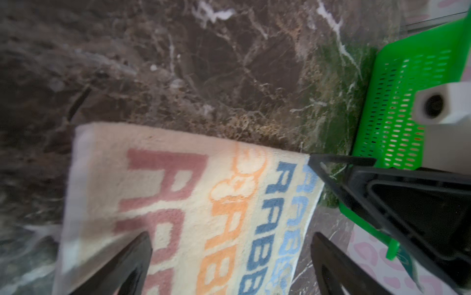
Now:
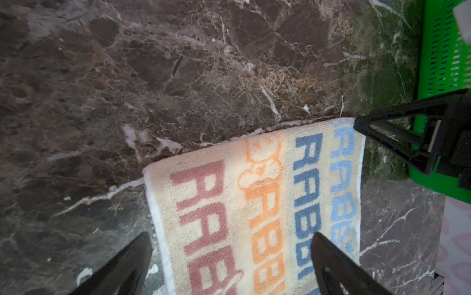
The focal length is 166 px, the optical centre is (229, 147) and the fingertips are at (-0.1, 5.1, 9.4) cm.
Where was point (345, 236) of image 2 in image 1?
[282, 271]
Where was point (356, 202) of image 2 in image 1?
[301, 240]
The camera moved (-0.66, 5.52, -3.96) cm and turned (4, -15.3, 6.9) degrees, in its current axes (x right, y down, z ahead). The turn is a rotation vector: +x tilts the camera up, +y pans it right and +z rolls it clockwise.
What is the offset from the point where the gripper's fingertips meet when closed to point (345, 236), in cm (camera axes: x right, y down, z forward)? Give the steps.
Match in image 1: (282, 271)
Lens distortion: small
Corrected for the turn = (282, 271) rotated by (-4, 15.3, -6.9) degrees = (362, 300)
Parallax in y = 300 - 236 = 64 px
Pixels from centre = 300 - 147 = 153 px
Depth = (focal length * move down - pixels from centre * move ahead) / parallax = (166 * 5.52 - 153 * (-3.96)) / 64 = (916.32 - (-605.88)) / 64 = 1522.2 / 64 = 23.8 cm
Right of the camera ≈ 16.8 cm
Down from the camera ≈ 12.0 cm
From the fingertips = (right, down, depth) - fingertips = (16.8, 12.0, 23.8) - (-0.1, 5.1, 9.4) = (16.9, 6.9, 14.4) cm
If I closed now, would that point be between the fingertips? no
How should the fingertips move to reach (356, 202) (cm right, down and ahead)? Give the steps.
Match in image 1: (301, 240)
Lens distortion: small
Corrected for the turn = (301, 240) rotated by (-4, 15.3, -6.9) degrees = (383, 261)
Parallax in y = 261 - 202 = 59 px
Pixels from centre = 261 - 147 = 114 px
Depth = (focal length * move down - pixels from centre * move ahead) / parallax = (166 * 5.52 - 114 * (-3.96)) / 59 = (916.32 - (-451.44)) / 59 = 1367.76 / 59 = 23.2 cm
Right of the camera ≈ 17.9 cm
Down from the camera ≈ 7.3 cm
From the fingertips = (right, down, depth) - fingertips = (17.9, 7.3, 23.2) - (-0.1, 5.1, 9.4) = (18.0, 2.2, 13.8) cm
If I closed now, would that point be between the fingertips? no
